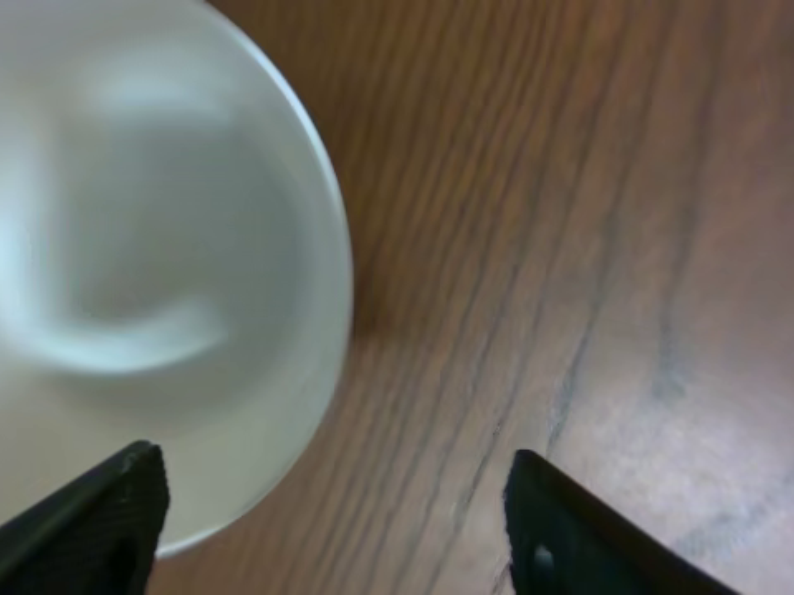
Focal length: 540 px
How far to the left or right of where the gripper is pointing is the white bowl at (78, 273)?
left: 7.0 cm
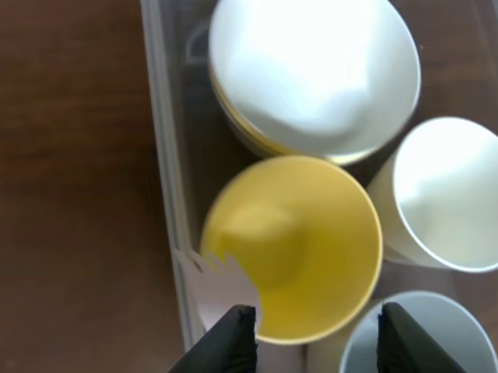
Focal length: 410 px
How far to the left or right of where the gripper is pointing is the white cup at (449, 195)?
right: 8.9 cm
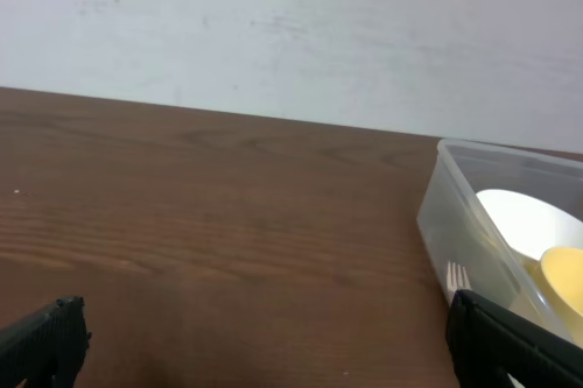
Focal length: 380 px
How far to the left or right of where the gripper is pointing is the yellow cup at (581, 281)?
right: 22.9 cm
